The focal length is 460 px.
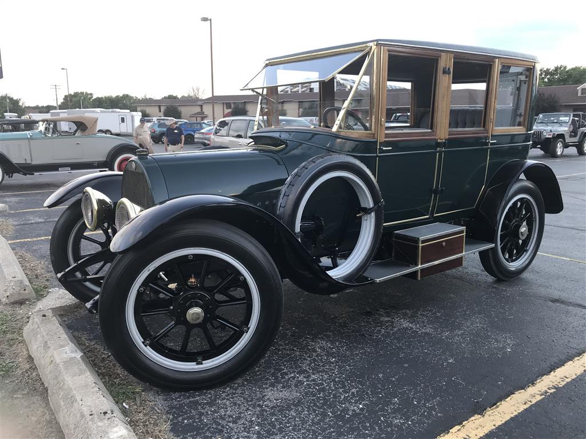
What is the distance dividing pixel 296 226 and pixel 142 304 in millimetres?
1077

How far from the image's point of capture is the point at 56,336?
2926 millimetres

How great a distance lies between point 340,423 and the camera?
2.38 m

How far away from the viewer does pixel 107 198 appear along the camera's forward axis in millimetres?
3336

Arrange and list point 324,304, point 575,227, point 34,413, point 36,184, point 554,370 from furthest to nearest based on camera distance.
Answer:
1. point 36,184
2. point 575,227
3. point 324,304
4. point 554,370
5. point 34,413

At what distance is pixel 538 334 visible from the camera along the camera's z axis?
3.43 m

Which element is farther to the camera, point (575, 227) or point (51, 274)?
point (575, 227)

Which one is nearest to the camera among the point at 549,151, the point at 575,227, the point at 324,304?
the point at 324,304

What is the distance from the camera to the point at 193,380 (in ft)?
8.34

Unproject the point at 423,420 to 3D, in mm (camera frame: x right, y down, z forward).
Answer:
(697, 1072, 2430)

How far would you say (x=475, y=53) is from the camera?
12.6 feet

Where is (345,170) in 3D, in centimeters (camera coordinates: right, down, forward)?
(36, -34, 313)

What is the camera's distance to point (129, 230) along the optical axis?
2.38 metres

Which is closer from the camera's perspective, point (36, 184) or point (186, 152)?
point (186, 152)

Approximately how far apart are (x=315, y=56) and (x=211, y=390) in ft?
8.49

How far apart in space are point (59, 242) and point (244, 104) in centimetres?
354

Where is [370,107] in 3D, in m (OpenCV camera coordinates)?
(0.58, -0.84, 3.42)

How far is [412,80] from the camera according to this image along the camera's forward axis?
4.10 metres

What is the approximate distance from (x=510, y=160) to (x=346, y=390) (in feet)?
9.71

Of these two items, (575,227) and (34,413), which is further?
(575,227)

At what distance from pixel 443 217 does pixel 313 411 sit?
2.33m

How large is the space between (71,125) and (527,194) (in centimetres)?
1114

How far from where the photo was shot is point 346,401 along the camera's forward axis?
8.45 feet
